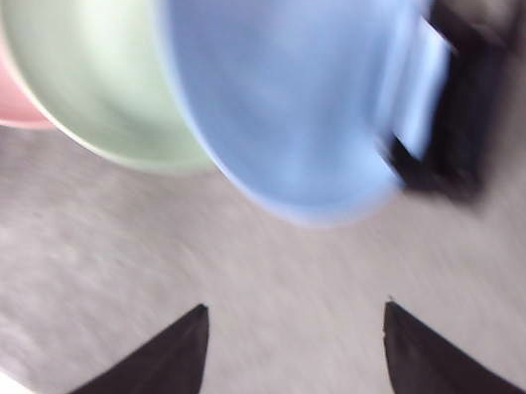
If the robot turned its wrist camera as little as possible so that the green plate near (77, 31) just slipped out of view, would it turn left or right?
Right.

Moving the green plate near (77, 31) away from the photo's centre by pushing: which side is the pusher on, left or right?
Right.

